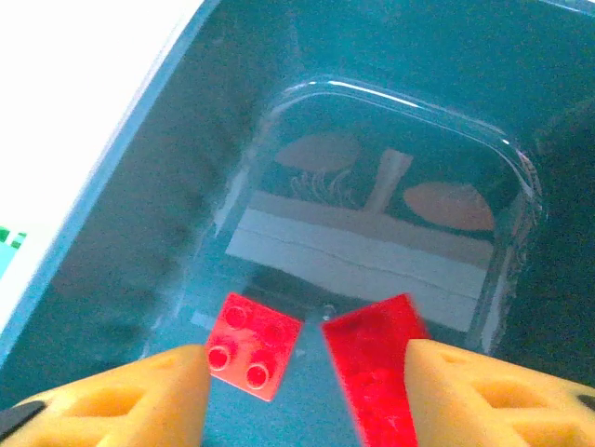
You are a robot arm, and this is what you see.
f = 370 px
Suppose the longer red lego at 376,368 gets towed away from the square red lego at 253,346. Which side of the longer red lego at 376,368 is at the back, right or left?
left
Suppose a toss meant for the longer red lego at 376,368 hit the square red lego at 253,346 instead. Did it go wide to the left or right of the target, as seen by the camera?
left
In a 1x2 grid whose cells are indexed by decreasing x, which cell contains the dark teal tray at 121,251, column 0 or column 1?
column 1
